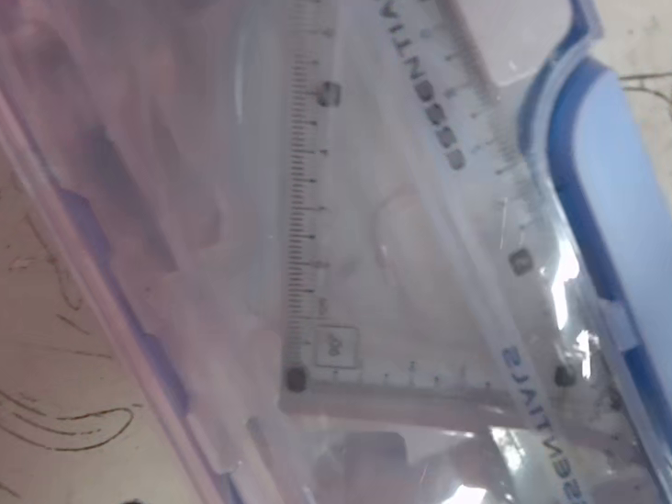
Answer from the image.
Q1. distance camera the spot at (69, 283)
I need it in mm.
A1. 153

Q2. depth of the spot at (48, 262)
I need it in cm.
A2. 15.3

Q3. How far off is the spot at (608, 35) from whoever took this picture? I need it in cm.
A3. 11.3

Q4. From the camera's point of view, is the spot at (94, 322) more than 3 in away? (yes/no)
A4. Yes.

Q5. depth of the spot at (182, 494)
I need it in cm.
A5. 16.1

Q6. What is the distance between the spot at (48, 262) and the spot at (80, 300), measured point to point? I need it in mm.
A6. 10

